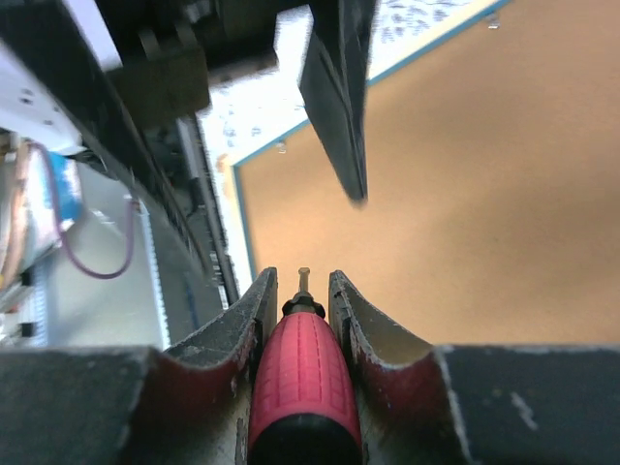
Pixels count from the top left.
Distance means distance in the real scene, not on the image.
The distance separating the spot at pixel (355,31) and the spot at pixel (272,278) is roughly 4.1 inches.
The estimated depth of the spot at pixel (272,278) from the camera is 5.3 inches.
The z-distance from the camera to the spot at pixel (546,219) is 11.4 inches.
